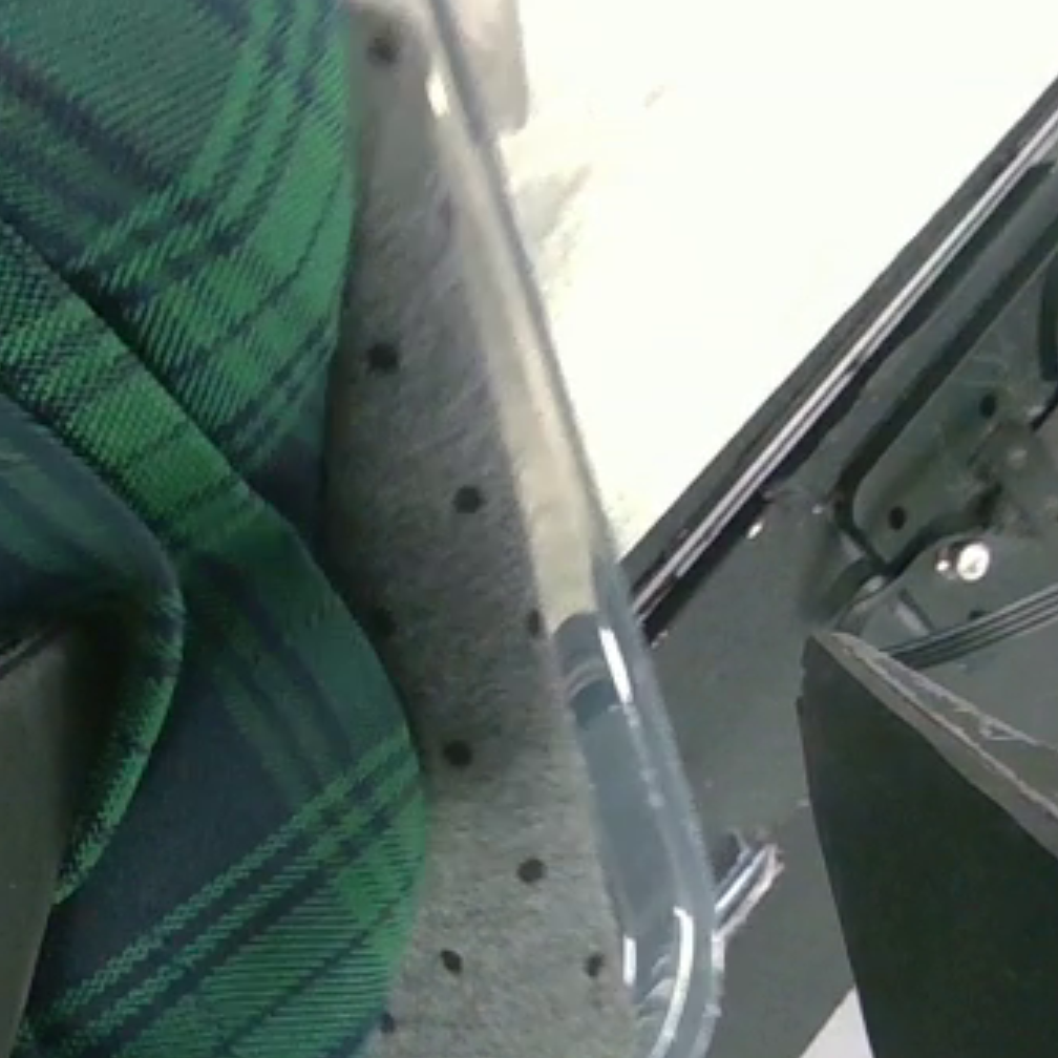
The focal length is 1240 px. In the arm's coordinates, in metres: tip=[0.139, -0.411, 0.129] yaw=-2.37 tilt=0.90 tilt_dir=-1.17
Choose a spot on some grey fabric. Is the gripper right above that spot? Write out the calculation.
Grey fabric: pixel (511, 1012)
Where the gripper would land: (399, 633)
Gap right in the picture ≈ 0.021 m
Gap up in the picture ≈ -0.060 m
Picture right, in the arm's axes = (cos(yaw), sin(yaw)) = (cos(-2.37), sin(-2.37)) = (-0.717, -0.697)
Picture up, in the arm's axes = (-sin(yaw), cos(yaw)) = (0.697, -0.717)
Move = gap right × picture right + gap up × picture up = 0.021 × (-0.717, -0.697) + (-0.060) × (0.697, -0.717) = (-0.057, 0.028) m
New position = tip + move = (0.139, -0.411) + (-0.057, 0.028) = (0.082, -0.383) m
Length of the move = √((-0.057)² + 0.028²) = 0.064 m
Lined up (within 0.02 m)? 0.064 ≥ 0.02, so no
